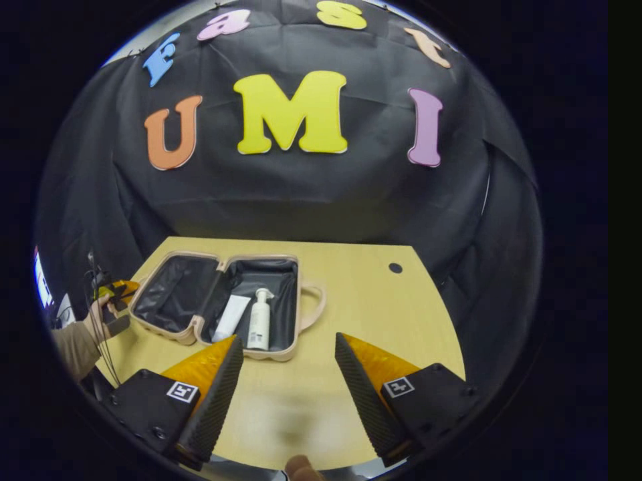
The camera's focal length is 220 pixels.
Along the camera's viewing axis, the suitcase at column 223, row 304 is 50 cm out.
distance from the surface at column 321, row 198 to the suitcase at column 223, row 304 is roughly 49 cm
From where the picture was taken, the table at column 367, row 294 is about 61 cm away.
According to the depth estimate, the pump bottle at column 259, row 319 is 45 cm from the camera.
